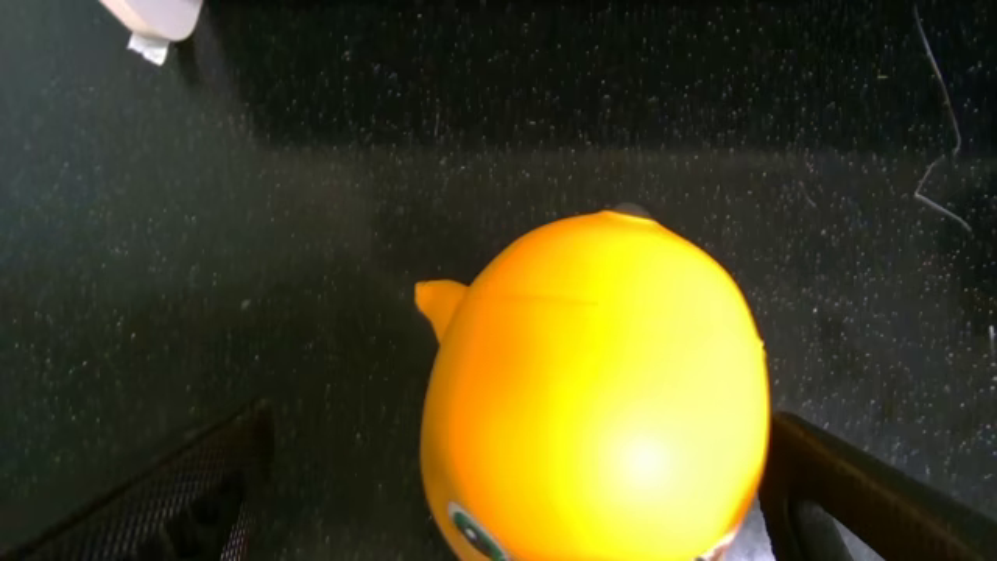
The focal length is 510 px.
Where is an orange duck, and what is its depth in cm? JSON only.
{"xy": [600, 396], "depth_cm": 6.9}
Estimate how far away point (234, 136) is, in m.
0.26
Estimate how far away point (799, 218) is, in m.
0.21
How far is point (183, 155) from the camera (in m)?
0.26
